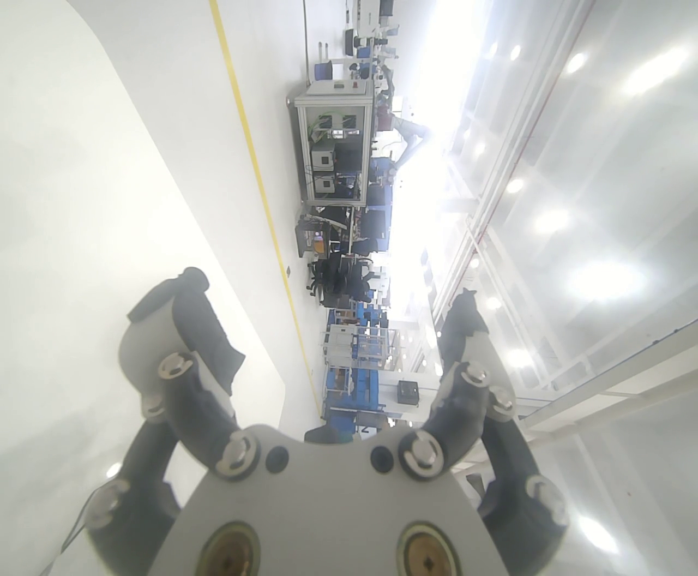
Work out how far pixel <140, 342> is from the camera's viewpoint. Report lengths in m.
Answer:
0.085 m.
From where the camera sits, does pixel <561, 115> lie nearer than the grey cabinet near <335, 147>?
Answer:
No.
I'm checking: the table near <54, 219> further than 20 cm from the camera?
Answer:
Yes.
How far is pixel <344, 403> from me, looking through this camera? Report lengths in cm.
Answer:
536.2 cm.
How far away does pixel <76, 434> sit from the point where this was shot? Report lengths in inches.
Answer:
9.9 in.
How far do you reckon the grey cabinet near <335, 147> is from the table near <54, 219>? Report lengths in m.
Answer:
2.987 m.
